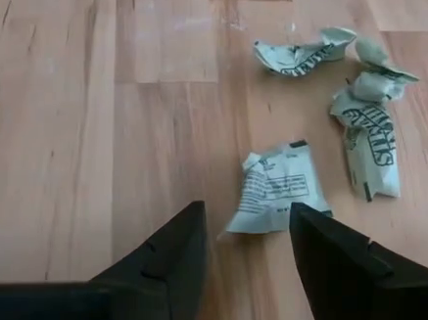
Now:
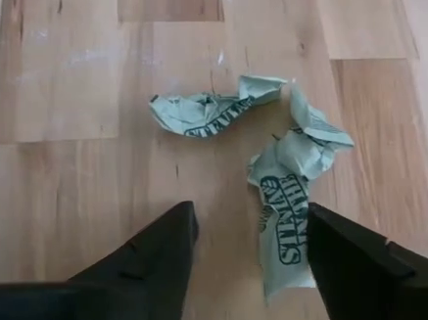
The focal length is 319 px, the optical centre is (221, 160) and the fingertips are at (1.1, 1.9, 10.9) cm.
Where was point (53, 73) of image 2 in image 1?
[161, 34]
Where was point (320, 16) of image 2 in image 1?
[367, 0]
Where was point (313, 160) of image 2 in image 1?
[390, 86]
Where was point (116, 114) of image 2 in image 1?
[214, 64]
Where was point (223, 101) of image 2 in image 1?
[308, 49]
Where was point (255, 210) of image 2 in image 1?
[339, 139]
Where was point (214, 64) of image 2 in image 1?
[289, 31]
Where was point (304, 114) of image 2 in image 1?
[378, 53]
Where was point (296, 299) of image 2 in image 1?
[382, 210]
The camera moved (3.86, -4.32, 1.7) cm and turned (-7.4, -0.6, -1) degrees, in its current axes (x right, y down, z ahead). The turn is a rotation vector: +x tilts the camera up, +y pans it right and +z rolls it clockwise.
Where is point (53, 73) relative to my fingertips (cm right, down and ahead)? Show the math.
Match in image 1: (161, 34)
Lens distortion: small
Corrected for the turn = (161, 34) rotated by (7.4, 0.6, 1) degrees = (164, -17)
Shift in x = 164 - 53 = 111 px
Pixels from centre = 164 - 221 = -57 px
Depth = (focal length * move right - pixels from centre * move ahead) / shift = (319 * 3.86 - (-57) * 1.7) / 111 = (1231.34 - (-96.9)) / 111 = 1328.24 / 111 = 12.0 cm
Right of the camera = (x - centre x) * depth / focal length = (53 - 221) * 12.0 / 319 = -6.3 cm
Down from the camera = (y - centre y) * depth / focal length = (73 - 160) * 12.0 / 319 = -3.3 cm
From the fingertips = (right, down, depth) - fingertips = (-6.3, -3.3, 12.0) - (1.1, 1.9, 10.9) = (-7.4, -5.2, 1.1) cm
Would the fingertips close on that exact spot? no
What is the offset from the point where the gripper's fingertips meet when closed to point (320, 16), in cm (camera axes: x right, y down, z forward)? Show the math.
Match in image 1: (367, 0)
Lens distortion: small
Corrected for the turn = (367, 0) rotated by (7.4, 0.6, 1) degrees = (386, -54)
Shift in y = -54 - 16 = -70 px
Pixels from centre = -54 - 160 = -214 px
Depth = (focal length * move down - pixels from centre * move ahead) / shift = (319 * (-4.32) - (-214) * 1.7) / (-70) = (-1378.08 - (-363.8)) / (-70) = -1014.28 / (-70) = 14.5 cm
Right of the camera = (x - centre x) * depth / focal length = (320 - 221) * 14.5 / 319 = 4.5 cm
Down from the camera = (y - centre y) * depth / focal length = (16 - 160) * 14.5 / 319 = -6.5 cm
From the fingertips = (right, down, depth) - fingertips = (4.5, -6.5, 14.5) - (1.1, 1.9, 10.9) = (3.4, -8.4, 3.6) cm
Would the fingertips close on that exact spot? no
